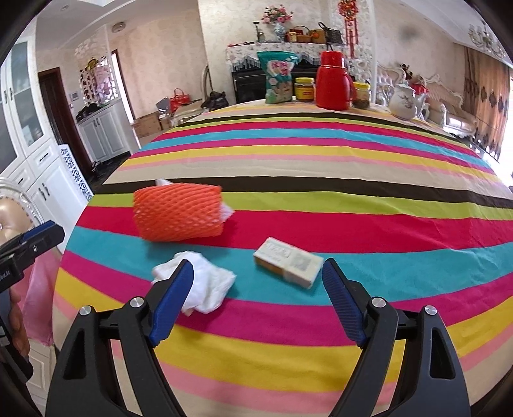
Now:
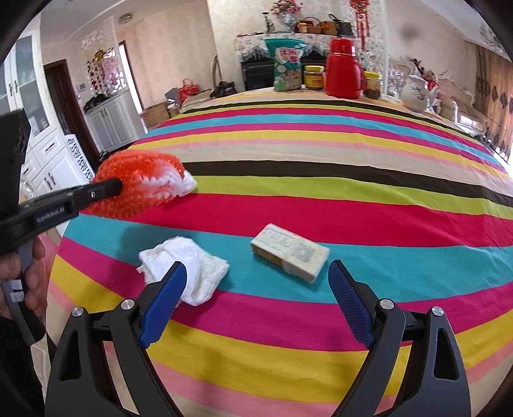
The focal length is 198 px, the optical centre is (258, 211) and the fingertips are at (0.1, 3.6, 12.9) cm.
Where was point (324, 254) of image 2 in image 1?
[319, 263]
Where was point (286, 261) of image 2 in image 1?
[286, 270]
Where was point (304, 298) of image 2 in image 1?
[303, 302]
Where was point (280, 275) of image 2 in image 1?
[281, 282]
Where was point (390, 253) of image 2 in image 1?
[379, 259]
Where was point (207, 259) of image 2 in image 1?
[215, 271]
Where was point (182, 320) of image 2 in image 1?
[196, 327]
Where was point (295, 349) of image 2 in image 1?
[297, 346]
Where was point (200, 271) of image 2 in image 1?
[209, 282]
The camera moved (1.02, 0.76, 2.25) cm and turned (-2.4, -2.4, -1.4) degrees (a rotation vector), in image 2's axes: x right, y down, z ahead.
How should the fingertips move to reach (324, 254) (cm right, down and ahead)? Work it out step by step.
Same point in image 1: (319, 263)
Lens distortion: small
Without the rotation = (319, 263) rotated by (2.4, 2.4, 1.4) degrees = (326, 256)
Shift in x = 326 - 324 = 2 px, too small to triangulate
Estimated depth ≈ 16.4 cm
Right of the camera ≈ 5.8 cm
Down from the camera ≈ 3.8 cm
From the fingertips = (right, down, depth) - fingertips = (5.8, 3.8, 16.4) - (0.1, 3.6, 12.9) = (5.7, 0.2, 3.5) cm
Between the fingers? no
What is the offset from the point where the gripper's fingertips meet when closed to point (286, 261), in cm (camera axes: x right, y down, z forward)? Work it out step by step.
Same point in image 1: (286, 270)
Lens distortion: small
Without the rotation = (286, 270) rotated by (2.4, 2.4, 1.4) degrees = (293, 262)
Shift in x = 293 - 286 = 7 px, too small to triangulate
Estimated depth ≈ 16.4 cm
Right of the camera ≈ 2.5 cm
Down from the camera ≈ 4.2 cm
From the fingertips = (right, down, depth) - fingertips = (2.5, 4.2, 16.4) - (0.1, 3.6, 12.9) = (2.4, 0.6, 3.5) cm
Between the fingers? no
